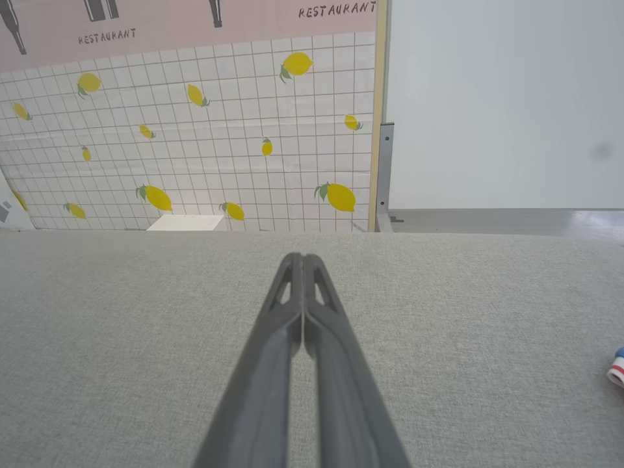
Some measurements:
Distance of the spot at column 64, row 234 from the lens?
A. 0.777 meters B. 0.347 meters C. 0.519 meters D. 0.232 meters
C
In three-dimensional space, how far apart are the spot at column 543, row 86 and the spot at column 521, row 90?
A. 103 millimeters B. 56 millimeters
B
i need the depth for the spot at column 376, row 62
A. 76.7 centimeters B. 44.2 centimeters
A
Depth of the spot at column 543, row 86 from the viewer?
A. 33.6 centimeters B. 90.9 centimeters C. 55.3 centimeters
B
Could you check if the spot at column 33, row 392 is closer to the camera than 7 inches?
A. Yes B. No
B
